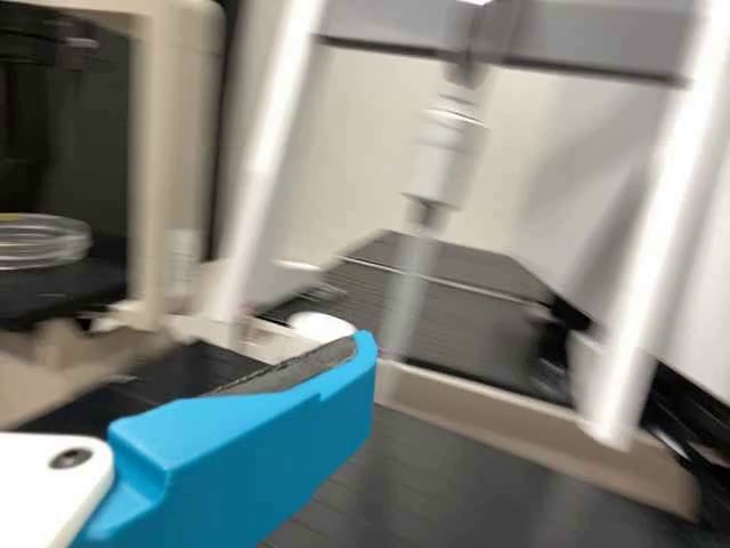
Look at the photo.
farthest of the dish located at [41, 246] and the point at [633, 279] = the dish located at [41, 246]
line length the point at [345, 274] to the point at [295, 526] = 389 millimeters
the point at [463, 322] vs the point at [82, 381] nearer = the point at [82, 381]
camera depth of the point at [295, 526] = 206 millimeters
camera range to the point at [29, 244] = 398 millimeters
the dish located at [41, 246] to the point at [463, 322] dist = 357 millimeters
